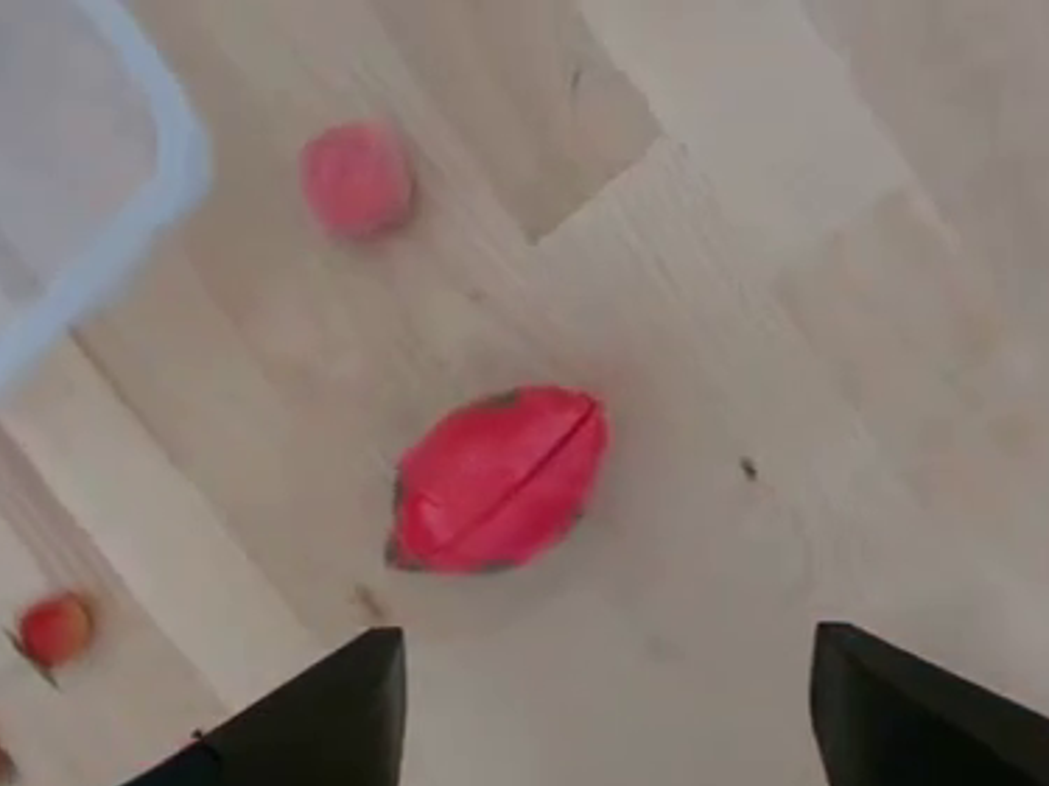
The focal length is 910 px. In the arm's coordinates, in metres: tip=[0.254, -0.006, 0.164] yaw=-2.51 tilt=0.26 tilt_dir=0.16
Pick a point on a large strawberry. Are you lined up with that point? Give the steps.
Large strawberry: at (502, 476)
Spot straight below the gripper: (685, 437)
Gap right in the image ≈ -0.046 m
Gap up in the image ≈ -0.005 m
Image right, in the arm's axes = (cos(yaw), sin(yaw)) = (cos(-2.51), sin(-2.51)) = (-0.807, -0.590)
Image up, in the arm's axes = (-sin(yaw), cos(yaw)) = (0.590, -0.807)
Move = gap right · image right + gap up · image up = -0.046 · (-0.807, -0.590) + (-0.005) · (0.590, -0.807) = (0.034, 0.031) m
Goal = tip + move = (0.254, -0.006) + (0.034, 0.031) = (0.288, 0.025) m
Length of the move = √(0.034² + 0.031²) = 0.046 m
Lined up (within 0.02 m)? 0.046 ≥ 0.02, so no
